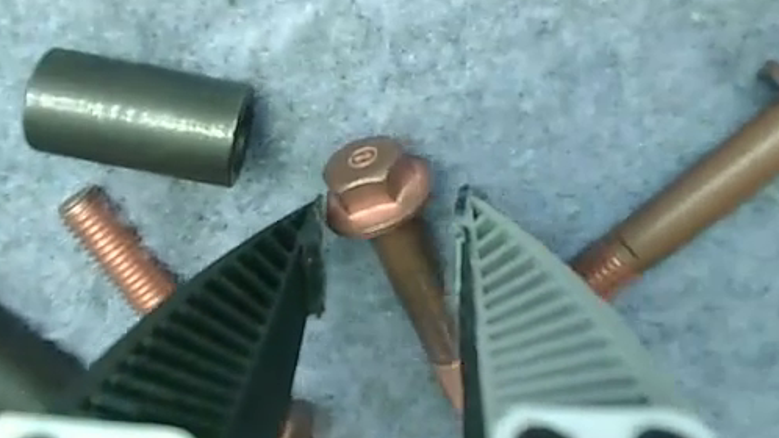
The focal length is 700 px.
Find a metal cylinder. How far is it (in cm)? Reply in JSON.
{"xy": [96, 108], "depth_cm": 11.2}
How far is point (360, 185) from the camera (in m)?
0.109
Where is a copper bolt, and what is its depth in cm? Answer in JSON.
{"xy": [89, 213], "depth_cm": 13.0}
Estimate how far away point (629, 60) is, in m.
0.119
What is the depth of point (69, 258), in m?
0.141
